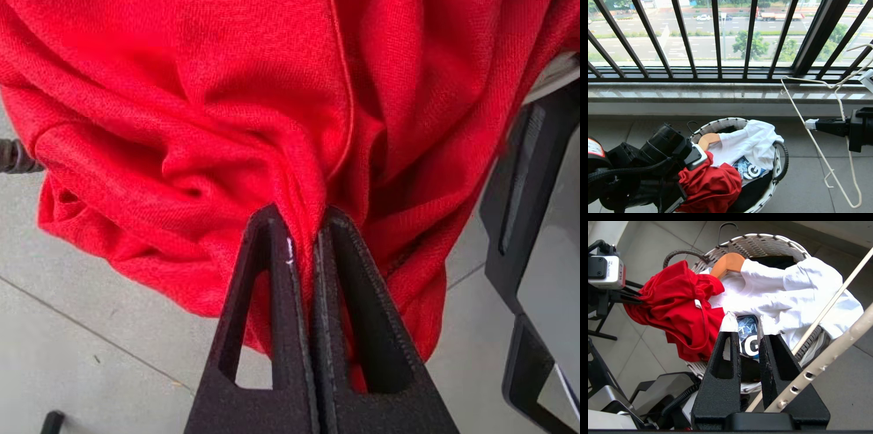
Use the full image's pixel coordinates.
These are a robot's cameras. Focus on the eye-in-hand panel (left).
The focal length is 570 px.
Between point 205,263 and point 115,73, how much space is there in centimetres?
5.7

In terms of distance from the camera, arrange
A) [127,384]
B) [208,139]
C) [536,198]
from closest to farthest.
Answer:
[208,139], [536,198], [127,384]

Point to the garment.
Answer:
(229,87)

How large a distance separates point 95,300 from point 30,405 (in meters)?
0.259

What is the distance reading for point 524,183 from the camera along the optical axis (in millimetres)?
395

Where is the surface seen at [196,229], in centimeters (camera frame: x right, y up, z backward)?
(-2.6, -0.3, -15.6)

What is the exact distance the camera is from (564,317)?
17.76 inches

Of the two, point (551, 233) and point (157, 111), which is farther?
point (551, 233)

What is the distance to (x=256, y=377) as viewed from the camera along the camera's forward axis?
32.98 inches

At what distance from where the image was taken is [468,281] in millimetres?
725

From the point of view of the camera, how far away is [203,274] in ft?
0.535

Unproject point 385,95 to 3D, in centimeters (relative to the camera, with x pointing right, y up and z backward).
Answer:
(2.1, 2.8, -13.5)

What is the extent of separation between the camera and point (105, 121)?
147mm

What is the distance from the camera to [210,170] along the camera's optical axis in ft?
0.483

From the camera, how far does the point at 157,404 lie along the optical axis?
2.788 feet

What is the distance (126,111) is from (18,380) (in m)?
0.812

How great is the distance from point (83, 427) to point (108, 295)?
291mm

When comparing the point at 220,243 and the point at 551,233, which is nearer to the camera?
the point at 220,243
